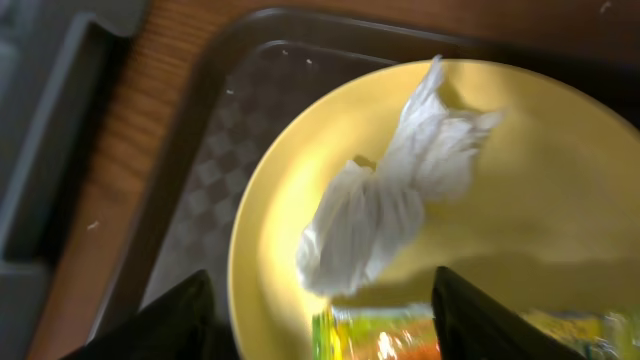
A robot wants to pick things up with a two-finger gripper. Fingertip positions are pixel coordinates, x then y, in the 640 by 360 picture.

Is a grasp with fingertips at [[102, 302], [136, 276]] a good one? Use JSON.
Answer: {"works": false, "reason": "slips"}

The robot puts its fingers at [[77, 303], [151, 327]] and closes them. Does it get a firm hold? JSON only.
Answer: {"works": true}

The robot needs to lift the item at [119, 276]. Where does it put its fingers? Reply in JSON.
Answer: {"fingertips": [[100, 281], [140, 290]]}

